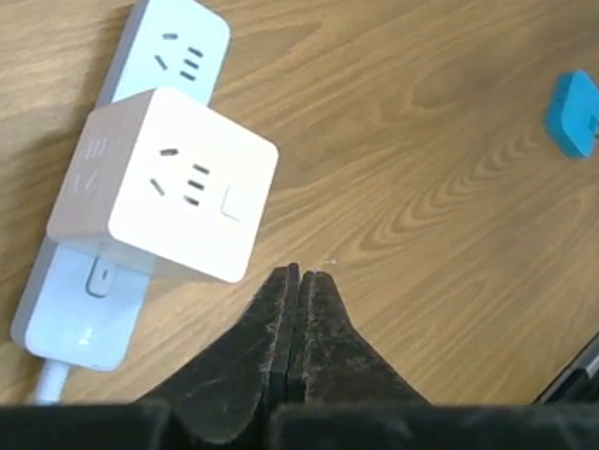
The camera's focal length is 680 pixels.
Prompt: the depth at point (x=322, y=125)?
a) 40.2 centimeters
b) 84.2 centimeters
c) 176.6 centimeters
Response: a) 40.2 centimeters

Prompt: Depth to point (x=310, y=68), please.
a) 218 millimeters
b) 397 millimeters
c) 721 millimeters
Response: b) 397 millimeters

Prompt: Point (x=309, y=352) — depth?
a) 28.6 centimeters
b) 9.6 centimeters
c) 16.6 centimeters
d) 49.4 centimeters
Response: b) 9.6 centimeters

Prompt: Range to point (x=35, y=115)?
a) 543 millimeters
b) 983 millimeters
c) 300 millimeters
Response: c) 300 millimeters

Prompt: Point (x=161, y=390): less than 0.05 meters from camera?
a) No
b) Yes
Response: a) No

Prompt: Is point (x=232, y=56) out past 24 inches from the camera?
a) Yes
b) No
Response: b) No

